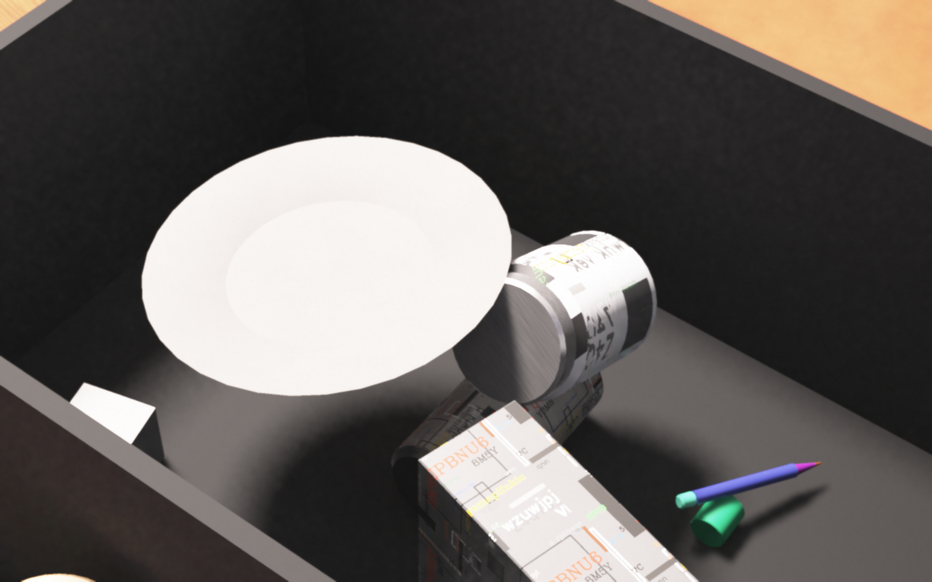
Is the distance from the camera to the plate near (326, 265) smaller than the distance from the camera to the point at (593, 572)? no
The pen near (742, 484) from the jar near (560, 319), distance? 6.9 inches
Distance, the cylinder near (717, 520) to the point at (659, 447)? 2.9 inches
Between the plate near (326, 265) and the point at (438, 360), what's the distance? 6.6 inches
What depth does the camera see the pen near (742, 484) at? 36.8 inches
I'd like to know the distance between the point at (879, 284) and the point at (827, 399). 4.3 inches
